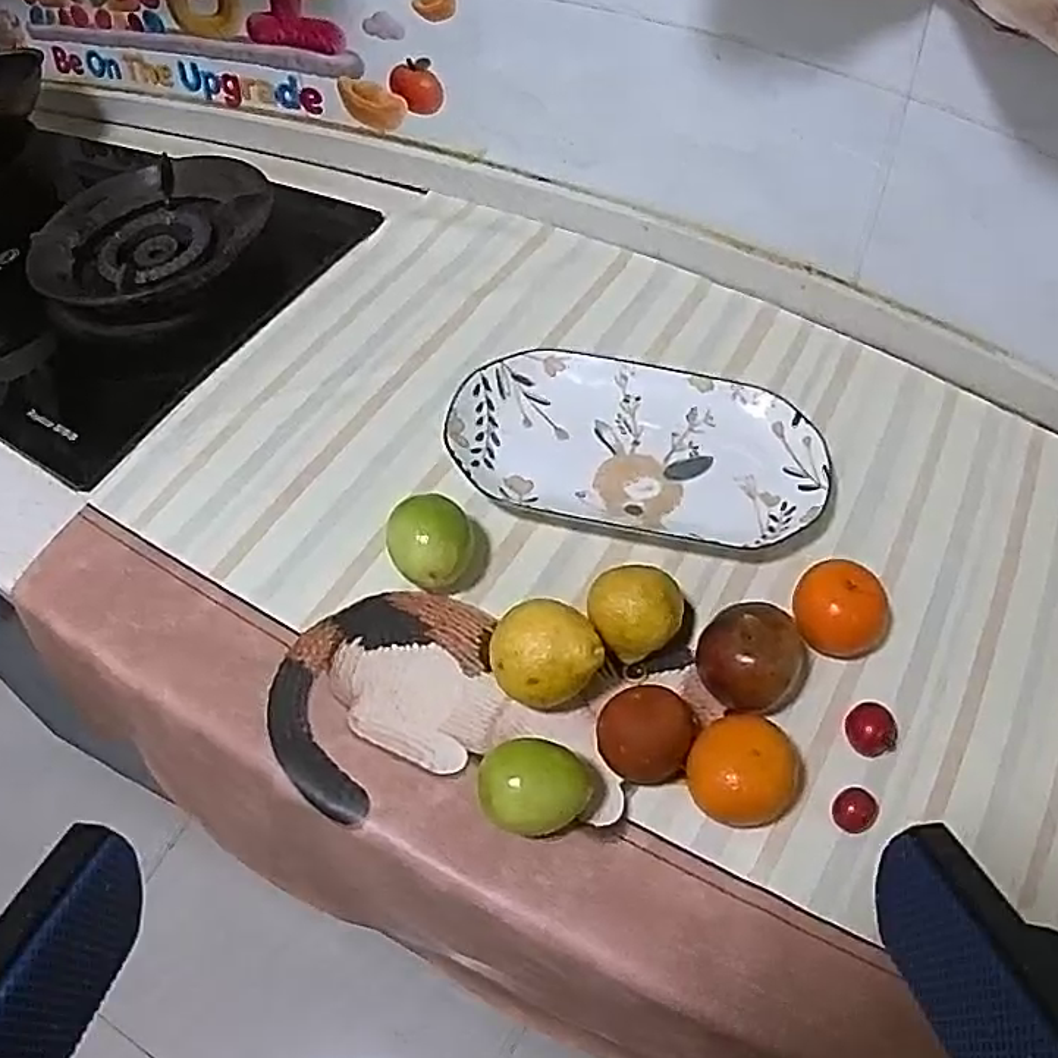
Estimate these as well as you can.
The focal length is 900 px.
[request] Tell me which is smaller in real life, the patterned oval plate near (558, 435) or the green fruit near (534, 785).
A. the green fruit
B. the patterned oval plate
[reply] A
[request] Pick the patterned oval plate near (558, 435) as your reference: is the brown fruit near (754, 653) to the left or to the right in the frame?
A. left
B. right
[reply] B
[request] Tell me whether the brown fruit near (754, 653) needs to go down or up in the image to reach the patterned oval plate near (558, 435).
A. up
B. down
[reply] A
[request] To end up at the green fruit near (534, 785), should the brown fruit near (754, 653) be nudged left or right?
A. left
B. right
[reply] A
